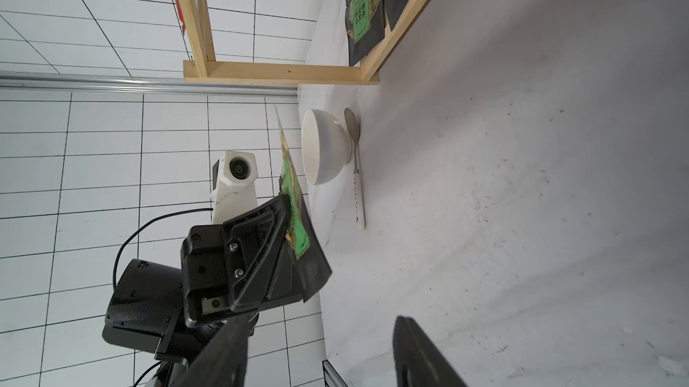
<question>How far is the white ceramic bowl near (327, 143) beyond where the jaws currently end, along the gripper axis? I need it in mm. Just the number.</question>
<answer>321</answer>
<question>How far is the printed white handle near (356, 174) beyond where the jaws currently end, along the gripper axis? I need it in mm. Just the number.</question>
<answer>316</answer>
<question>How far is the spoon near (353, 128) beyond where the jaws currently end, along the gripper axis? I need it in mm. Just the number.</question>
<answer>352</answer>
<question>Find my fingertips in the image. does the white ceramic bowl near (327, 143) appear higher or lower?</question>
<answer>higher</answer>
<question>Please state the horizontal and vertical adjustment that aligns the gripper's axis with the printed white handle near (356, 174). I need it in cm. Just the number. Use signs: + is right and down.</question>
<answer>5.2, 9.3</answer>
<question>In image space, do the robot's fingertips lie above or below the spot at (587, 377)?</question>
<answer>above</answer>
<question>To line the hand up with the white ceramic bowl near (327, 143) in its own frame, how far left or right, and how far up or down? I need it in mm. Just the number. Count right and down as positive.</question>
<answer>6, 47</answer>
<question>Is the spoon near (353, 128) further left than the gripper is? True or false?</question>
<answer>false</answer>
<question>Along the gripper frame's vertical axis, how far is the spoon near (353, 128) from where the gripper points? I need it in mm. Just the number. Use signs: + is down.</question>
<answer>34</answer>
